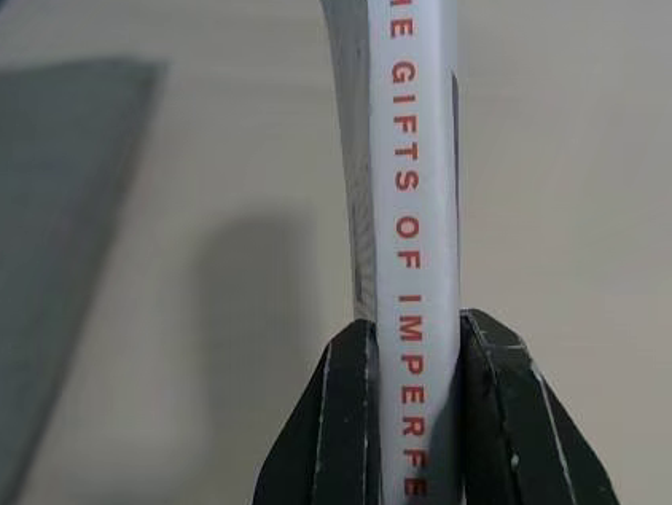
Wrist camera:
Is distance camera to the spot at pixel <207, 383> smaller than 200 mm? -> no
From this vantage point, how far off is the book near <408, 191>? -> 92 mm
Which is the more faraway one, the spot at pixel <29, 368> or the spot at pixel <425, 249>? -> the spot at pixel <29, 368>
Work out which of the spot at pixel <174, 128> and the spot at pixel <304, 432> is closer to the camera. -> the spot at pixel <304, 432>
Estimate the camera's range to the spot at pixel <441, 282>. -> 90 mm
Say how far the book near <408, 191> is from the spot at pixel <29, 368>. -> 363 mm
